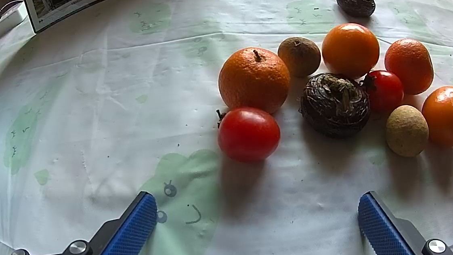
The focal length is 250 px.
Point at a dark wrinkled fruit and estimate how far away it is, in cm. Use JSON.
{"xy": [335, 105], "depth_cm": 12.2}
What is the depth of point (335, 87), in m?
0.12
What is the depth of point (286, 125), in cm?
13.9
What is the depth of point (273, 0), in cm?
22.3
